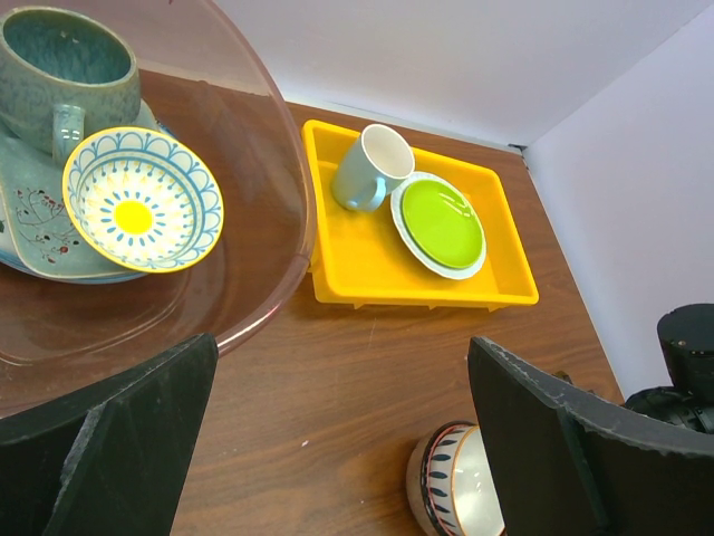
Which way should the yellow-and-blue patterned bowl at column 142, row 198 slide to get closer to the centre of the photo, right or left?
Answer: right
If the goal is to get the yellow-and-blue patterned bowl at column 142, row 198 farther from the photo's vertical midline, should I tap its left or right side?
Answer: right
